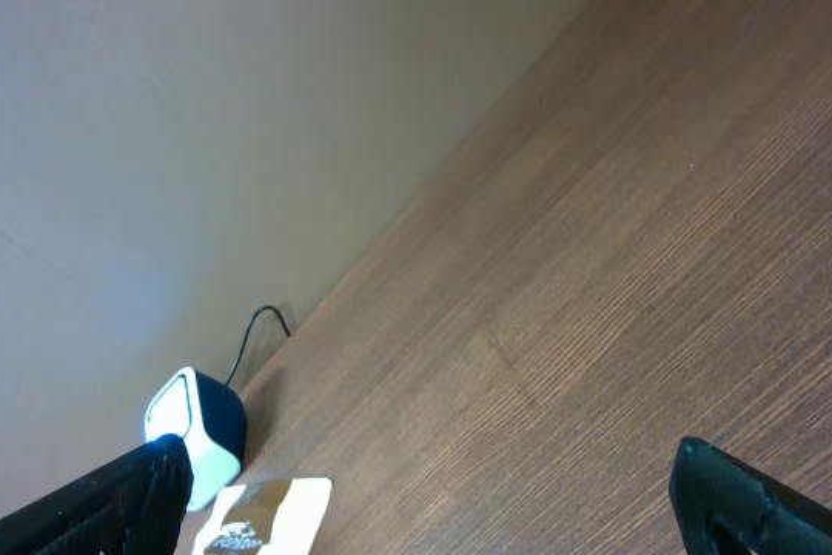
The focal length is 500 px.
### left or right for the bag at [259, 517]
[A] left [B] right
A

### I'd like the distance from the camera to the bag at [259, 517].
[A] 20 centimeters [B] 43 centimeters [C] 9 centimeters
B

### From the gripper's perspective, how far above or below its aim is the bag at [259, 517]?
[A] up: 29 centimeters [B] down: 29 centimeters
B

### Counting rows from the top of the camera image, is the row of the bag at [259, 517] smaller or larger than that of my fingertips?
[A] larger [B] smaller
A

